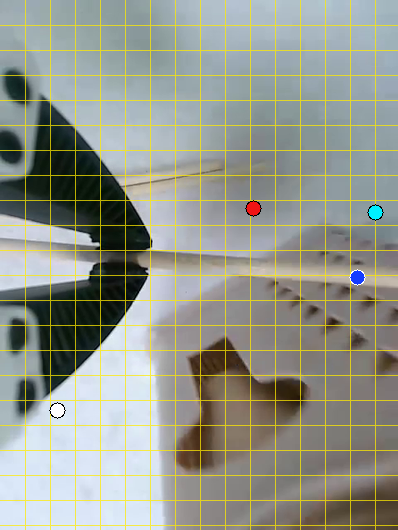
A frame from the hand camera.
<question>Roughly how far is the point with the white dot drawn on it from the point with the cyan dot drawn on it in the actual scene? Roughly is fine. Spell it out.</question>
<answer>twenty-five centimetres</answer>
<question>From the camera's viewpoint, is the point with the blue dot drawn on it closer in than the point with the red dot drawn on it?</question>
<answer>yes</answer>
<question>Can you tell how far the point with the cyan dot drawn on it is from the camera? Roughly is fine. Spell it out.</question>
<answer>twenty-six centimetres</answer>
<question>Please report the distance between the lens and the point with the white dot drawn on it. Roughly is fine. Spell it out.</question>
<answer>twenty-five centimetres</answer>
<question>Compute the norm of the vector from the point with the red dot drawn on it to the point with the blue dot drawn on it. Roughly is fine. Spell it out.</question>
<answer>thirteen centimetres</answer>
